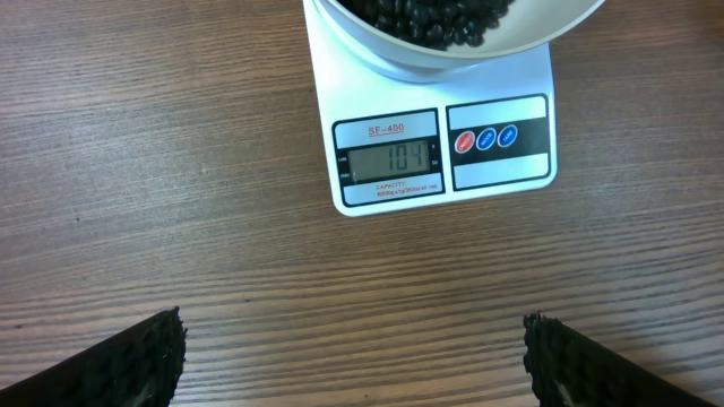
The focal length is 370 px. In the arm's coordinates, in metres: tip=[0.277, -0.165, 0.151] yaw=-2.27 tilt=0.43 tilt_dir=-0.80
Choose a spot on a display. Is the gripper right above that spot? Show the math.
Display: pixel (389, 164)
Going straight down, the gripper lands at: (350, 245)
Gap right in the image ≈ 0.024 m
Gap up in the image ≈ 0.055 m
Image right, in the arm's axes = (cos(yaw), sin(yaw)) = (cos(-2.27), sin(-2.27)) = (-0.644, -0.765)
Image up, in the arm's axes = (-sin(yaw), cos(yaw)) = (0.765, -0.644)
Move = gap right × image right + gap up × image up = 0.024 × (-0.644, -0.765) + 0.055 × (0.765, -0.644) = (0.027, -0.054) m
New position = tip + move = (0.277, -0.165) + (0.027, -0.054) = (0.304, -0.219) m
Distance to move = √(0.027² + (-0.054)²) = 0.060 m
Lined up (within 0.02 m)? 0.060 ≥ 0.02, so no
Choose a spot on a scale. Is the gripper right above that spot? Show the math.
Scale: pixel (440, 147)
Going straight down, the gripper lands at: (350, 245)
Gap right in the image ≈ 0.057 m
Gap up in the image ≈ 0.066 m
Image right, in the arm's axes = (cos(yaw), sin(yaw)) = (cos(-2.27), sin(-2.27)) = (-0.644, -0.765)
Image up, in the arm's axes = (-sin(yaw), cos(yaw)) = (0.765, -0.644)
Move = gap right × image right + gap up × image up = 0.057 × (-0.644, -0.765) + 0.066 × (0.765, -0.644) = (0.014, -0.086) m
New position = tip + move = (0.277, -0.165) + (0.014, -0.086) = (0.291, -0.251) m
Distance to move = √(0.014² + (-0.086)²) = 0.087 m
Lined up (within 0.02 m)? 0.087 ≥ 0.02, so no
